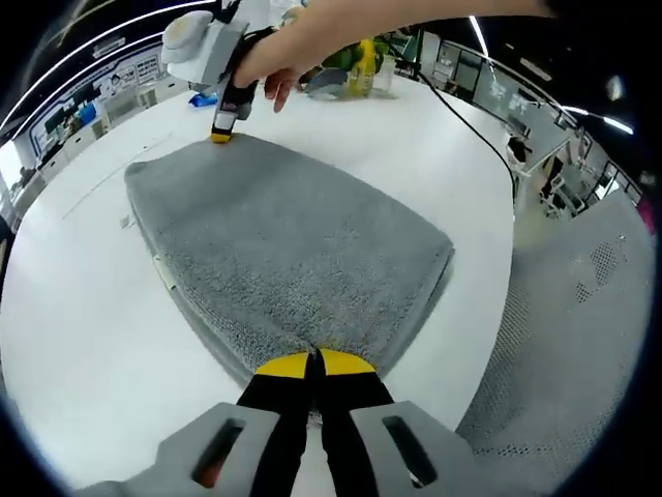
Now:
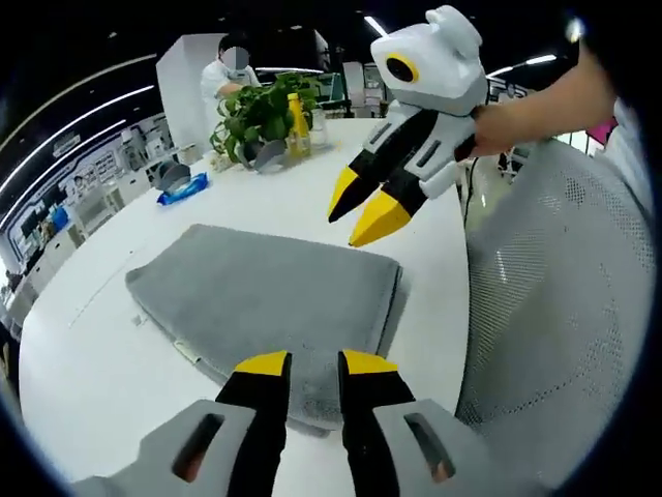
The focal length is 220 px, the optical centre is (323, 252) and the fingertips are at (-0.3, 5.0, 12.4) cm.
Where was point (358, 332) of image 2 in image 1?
[386, 312]
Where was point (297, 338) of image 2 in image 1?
[308, 296]
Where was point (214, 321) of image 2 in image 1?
[211, 246]
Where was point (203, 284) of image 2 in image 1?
[211, 196]
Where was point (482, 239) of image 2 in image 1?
[523, 256]
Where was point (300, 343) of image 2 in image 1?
[311, 303]
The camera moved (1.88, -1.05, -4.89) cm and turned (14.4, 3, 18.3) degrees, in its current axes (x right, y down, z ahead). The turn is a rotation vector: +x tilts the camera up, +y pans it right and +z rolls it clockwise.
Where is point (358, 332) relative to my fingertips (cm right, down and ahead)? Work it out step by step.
In image 1: (386, 312)
Lens distortion: small
Corrected for the turn = (386, 312) rotated by (-14.4, -3, -18.3) degrees = (405, 351)
Disparity in x = 405 - 358 = 47 px
Pixels from centre = 405 - 323 = 82 px
Depth = (focal length · move right - pixels from centre · move ahead) / disparity = (220 · 1.88 - 82 · (-4.89)) / 47 = (413.6 - (-400.98)) / 47 = 814.58 / 47 = 17.3 cm
Right of the camera ≈ 2.9 cm
Down from the camera ≈ 6.7 cm
From the fingertips = (right, down, depth) - fingertips = (2.9, 6.7, 17.3) - (-0.3, 5.0, 12.4) = (3.2, 1.7, 4.9) cm
Between the fingers? no
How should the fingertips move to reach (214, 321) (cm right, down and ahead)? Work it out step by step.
In image 1: (211, 246)
Lens distortion: too large to triangulate
Depth ≈ 19.7 cm
Right of the camera ≈ -11.1 cm
Down from the camera ≈ 7.0 cm
From the fingertips = (right, down, depth) - fingertips = (-11.1, 7.0, 19.7) - (-0.3, 5.0, 12.4) = (-10.8, 2.0, 7.3) cm
Between the fingers? no
